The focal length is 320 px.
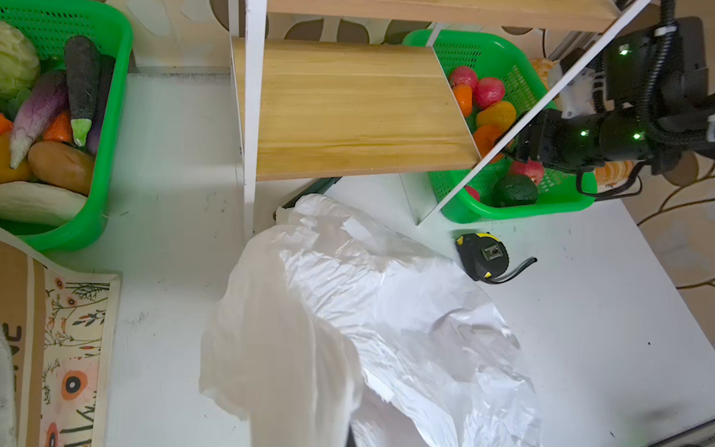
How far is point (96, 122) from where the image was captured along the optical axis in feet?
1.38

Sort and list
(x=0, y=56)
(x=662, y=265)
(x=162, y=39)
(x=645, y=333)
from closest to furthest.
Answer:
(x=0, y=56) < (x=162, y=39) < (x=645, y=333) < (x=662, y=265)

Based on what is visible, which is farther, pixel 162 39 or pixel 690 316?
pixel 690 316

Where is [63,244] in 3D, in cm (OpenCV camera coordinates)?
(-34.0, 2.2, 33.7)

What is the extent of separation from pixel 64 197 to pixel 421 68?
19.44 inches

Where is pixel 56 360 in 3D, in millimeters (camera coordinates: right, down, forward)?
(-306, 131, 292)

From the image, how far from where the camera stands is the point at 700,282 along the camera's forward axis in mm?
687

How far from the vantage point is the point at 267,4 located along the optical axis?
0.19 meters

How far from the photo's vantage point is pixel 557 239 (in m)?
0.63

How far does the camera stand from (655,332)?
1.967 feet

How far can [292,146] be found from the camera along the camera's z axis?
355 millimetres

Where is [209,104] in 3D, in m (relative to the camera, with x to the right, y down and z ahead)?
(-0.262, -0.196, 0.549)

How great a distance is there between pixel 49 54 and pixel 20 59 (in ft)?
0.24

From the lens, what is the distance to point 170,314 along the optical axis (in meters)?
0.39

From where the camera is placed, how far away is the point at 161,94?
1.744 ft

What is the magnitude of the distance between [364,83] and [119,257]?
0.39 metres

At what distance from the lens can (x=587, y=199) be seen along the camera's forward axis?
553mm

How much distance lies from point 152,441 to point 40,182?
33.1cm

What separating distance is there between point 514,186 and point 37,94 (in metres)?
0.71

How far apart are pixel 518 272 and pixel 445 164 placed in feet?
0.89

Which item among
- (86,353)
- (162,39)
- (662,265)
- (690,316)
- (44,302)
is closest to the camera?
(44,302)

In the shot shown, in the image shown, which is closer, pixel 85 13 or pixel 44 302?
pixel 44 302

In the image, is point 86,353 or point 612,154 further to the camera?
point 612,154
